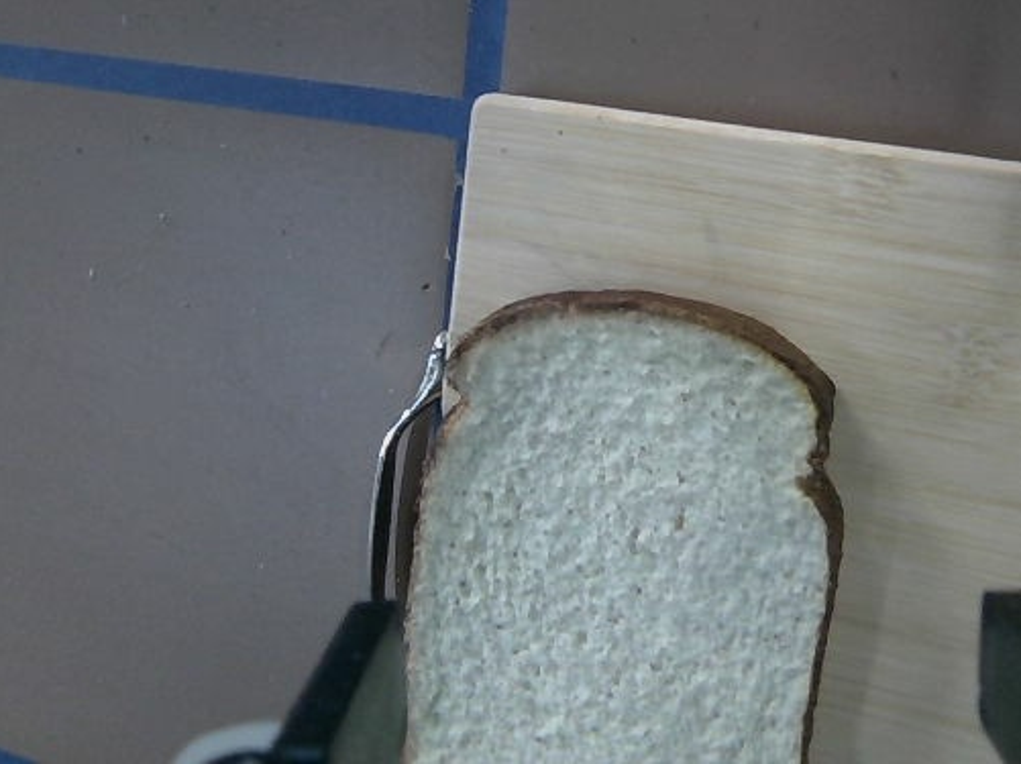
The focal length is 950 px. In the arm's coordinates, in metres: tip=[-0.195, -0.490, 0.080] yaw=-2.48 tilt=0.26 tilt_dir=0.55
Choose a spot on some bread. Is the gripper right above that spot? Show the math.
Bread: pixel (626, 551)
Going straight down, the gripper lands at: (731, 512)
Gap right in the image ≈ -0.026 m
Gap up in the image ≈ -0.012 m
Image right, in the arm's axes = (cos(yaw), sin(yaw)) = (cos(-2.48), sin(-2.48)) = (-0.789, -0.614)
Image up, in the arm's axes = (-sin(yaw), cos(yaw)) = (0.614, -0.789)
Move = gap right × image right + gap up × image up = -0.026 × (-0.789, -0.614) + (-0.012) × (0.614, -0.789) = (0.013, 0.025) m
New position = tip + move = (-0.195, -0.490) + (0.013, 0.025) = (-0.182, -0.465) m
Length of the move = √(0.013² + 0.025²) = 0.028 m
Lined up (within 0.02 m)? 0.028 ≥ 0.02, so no
